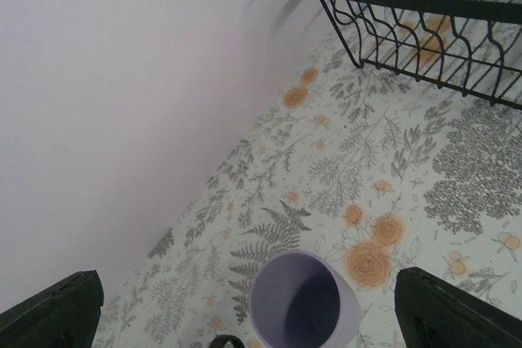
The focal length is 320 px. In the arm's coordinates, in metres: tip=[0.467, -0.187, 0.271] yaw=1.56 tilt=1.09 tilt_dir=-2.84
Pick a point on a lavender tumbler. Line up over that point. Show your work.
Lavender tumbler: pixel (304, 302)
Going straight down, the gripper lands at: (395, 343)
Error right in the image ≈ -0.070 m
Error up in the image ≈ 0.036 m
Image right, in the arm's axes = (cos(yaw), sin(yaw)) = (cos(1.56), sin(1.56)) = (0.011, 1.000)
Image up, in the arm's axes = (-sin(yaw), cos(yaw)) = (-1.000, 0.011)
Move = error right × image right + error up × image up = -0.070 × (0.011, 1.000) + 0.036 × (-1.000, 0.011) = (-0.037, -0.070) m
New position = tip + move = (0.467, -0.187) + (-0.037, -0.070) = (0.430, -0.257) m
Distance to move = √((-0.037)² + (-0.070)²) = 0.079 m
Already lined up (within 0.02 m)? 0.079 ≥ 0.02, so no
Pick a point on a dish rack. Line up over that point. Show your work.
Dish rack: pixel (445, 54)
Going straight down, the gripper lands at: (395, 343)
Error right in the image ≈ 0.129 m
Error up in the image ≈ 0.282 m
Image right, in the arm's axes = (cos(yaw), sin(yaw)) = (cos(1.56), sin(1.56)) = (0.011, 1.000)
Image up, in the arm's axes = (-sin(yaw), cos(yaw)) = (-1.000, 0.011)
Move = error right × image right + error up × image up = 0.129 × (0.011, 1.000) + 0.282 × (-1.000, 0.011) = (-0.281, 0.132) m
New position = tip + move = (0.467, -0.187) + (-0.281, 0.132) = (0.186, -0.055) m
Distance to move = √((-0.281)² + 0.132²) = 0.310 m
Already lined up (within 0.02 m)? 0.310 ≥ 0.02, so no
